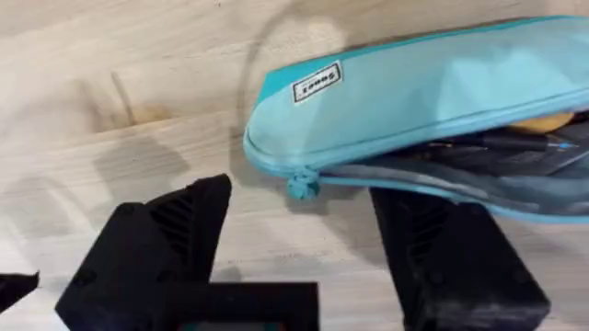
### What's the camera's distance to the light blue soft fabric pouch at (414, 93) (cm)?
The depth is 16.8 centimeters.

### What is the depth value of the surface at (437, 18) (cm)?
About 22.5 centimeters from the camera.

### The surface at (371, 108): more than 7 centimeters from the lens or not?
yes

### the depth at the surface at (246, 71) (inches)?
Depth: 10.1 inches.

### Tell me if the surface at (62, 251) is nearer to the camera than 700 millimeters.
yes

